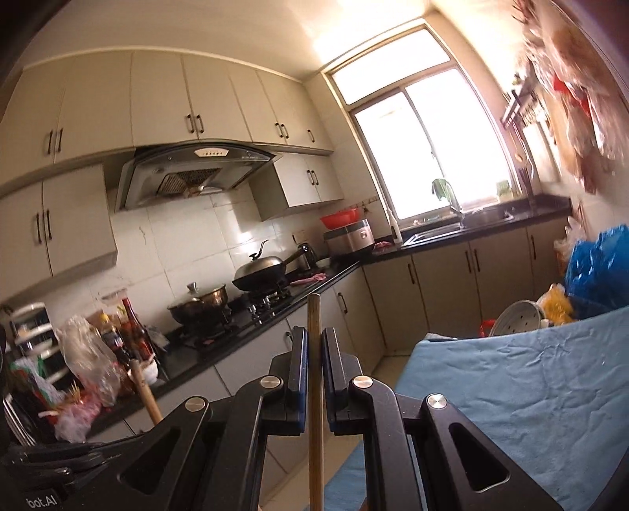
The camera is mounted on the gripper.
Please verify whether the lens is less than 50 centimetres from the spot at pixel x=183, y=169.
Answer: No
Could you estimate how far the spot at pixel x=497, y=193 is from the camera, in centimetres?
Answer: 133.6 centimetres
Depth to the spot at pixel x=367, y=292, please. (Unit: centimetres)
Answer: 161.2 centimetres
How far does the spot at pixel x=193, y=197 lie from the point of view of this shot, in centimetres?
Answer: 135.5 centimetres
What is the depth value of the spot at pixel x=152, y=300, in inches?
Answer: 42.4 inches
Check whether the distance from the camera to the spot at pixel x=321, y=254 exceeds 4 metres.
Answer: No
